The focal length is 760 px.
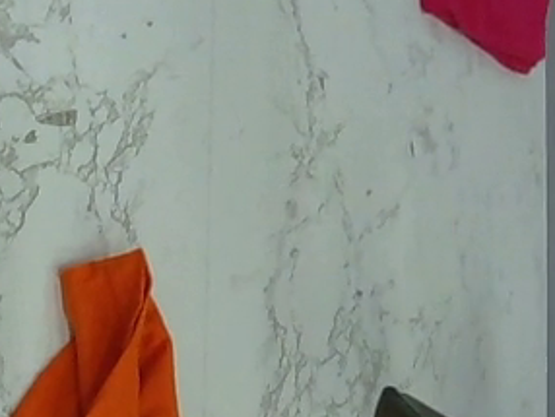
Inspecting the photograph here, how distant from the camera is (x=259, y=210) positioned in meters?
0.513

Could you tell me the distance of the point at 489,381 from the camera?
29.17 inches

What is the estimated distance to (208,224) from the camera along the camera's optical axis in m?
0.475

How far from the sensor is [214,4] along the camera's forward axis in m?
0.504

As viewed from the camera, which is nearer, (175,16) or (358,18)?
(175,16)

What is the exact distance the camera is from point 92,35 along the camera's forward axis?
42.4 centimetres

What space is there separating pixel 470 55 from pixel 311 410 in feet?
1.320

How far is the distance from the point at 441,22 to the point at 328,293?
30.3cm

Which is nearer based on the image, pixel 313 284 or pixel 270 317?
pixel 270 317

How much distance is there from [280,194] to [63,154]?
17.8 cm

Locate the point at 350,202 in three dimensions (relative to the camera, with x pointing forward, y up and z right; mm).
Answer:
(594, 3, 53)

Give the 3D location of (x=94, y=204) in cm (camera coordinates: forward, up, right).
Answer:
(40.9, 0.2, -10.0)

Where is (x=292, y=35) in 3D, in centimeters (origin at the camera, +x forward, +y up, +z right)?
(56.2, 12.0, 0.8)

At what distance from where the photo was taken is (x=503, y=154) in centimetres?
81.0

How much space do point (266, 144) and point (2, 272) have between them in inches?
8.74

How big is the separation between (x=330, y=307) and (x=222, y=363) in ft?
0.395

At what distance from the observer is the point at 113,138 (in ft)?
1.399

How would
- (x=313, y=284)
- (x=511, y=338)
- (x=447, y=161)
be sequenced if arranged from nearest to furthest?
(x=313, y=284), (x=447, y=161), (x=511, y=338)

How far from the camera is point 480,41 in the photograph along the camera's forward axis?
775 mm

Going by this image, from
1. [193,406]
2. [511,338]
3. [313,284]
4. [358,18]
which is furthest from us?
[511,338]

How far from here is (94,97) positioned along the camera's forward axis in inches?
16.50

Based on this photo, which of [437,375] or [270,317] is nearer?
[270,317]

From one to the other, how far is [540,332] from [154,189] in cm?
54.7
